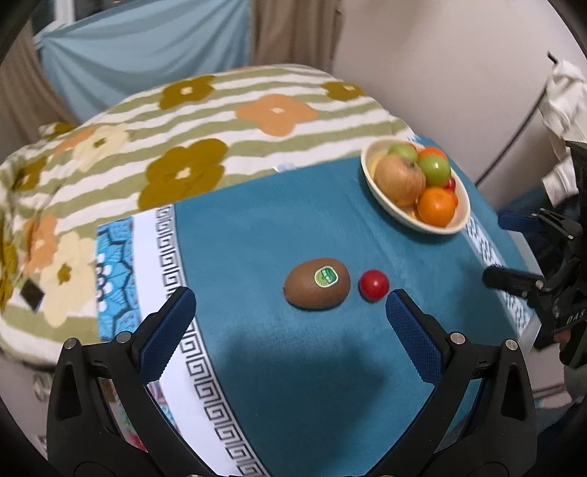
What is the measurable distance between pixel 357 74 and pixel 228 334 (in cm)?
137.5

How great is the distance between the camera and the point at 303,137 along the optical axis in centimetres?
68.0

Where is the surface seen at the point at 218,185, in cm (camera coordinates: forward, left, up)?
(51.6, 17.7, 9.3)

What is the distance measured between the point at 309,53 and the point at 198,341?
1.588 metres

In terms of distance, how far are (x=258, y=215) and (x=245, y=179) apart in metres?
0.289

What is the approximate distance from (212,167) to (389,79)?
38.06 inches

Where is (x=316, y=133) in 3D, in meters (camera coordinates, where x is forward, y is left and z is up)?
(0.698, -0.081, 0.300)

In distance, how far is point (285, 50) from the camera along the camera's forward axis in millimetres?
1089

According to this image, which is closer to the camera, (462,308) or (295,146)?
(462,308)

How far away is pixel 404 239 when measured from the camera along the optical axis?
0.272m

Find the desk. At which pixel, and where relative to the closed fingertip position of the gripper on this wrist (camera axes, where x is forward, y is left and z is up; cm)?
(263, 227), offset (13.6, 3.3, 3.2)

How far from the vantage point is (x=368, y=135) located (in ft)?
2.298

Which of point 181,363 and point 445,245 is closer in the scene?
point 181,363

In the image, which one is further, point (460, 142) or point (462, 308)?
point (460, 142)

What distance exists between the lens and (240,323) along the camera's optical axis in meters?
0.202

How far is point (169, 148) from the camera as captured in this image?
600 millimetres

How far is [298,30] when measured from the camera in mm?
1012

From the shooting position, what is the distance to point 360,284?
22.3 cm
